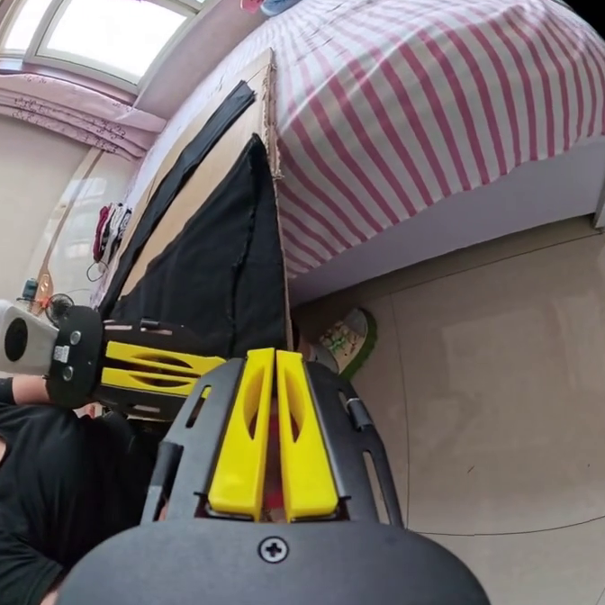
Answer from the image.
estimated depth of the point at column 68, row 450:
346mm
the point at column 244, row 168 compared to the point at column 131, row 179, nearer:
The point at column 244, row 168
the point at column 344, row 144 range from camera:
474mm
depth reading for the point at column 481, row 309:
881mm
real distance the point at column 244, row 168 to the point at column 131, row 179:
3590mm
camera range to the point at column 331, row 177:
545mm
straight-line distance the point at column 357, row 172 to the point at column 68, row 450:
919mm
